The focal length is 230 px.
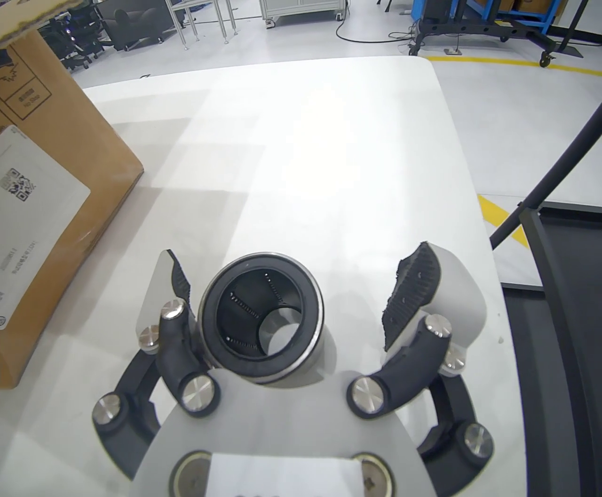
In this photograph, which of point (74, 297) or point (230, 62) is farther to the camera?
point (230, 62)

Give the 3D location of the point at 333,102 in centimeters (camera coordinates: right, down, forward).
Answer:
(5.1, -17.4, 27.4)

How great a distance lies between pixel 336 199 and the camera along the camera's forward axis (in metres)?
0.196

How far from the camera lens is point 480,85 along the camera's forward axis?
1342 millimetres

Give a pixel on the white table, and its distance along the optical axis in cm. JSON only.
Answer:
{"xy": [305, 140], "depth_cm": 24.3}

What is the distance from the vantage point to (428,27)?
160.7 centimetres

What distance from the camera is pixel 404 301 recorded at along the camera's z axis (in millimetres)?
89

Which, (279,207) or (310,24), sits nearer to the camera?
(279,207)

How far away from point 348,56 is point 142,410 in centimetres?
245.3

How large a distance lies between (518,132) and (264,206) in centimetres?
160.7

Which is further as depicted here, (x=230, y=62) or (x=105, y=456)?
(x=230, y=62)

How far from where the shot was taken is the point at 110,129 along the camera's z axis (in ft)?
0.713

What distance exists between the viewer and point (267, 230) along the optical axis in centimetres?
19.0

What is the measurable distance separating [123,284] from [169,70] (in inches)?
120.96

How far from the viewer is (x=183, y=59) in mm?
2418

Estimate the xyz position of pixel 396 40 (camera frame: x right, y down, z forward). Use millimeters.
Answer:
(947, -1838, 1902)

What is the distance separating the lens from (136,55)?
9.430 feet

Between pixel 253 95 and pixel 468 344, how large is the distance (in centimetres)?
35.7
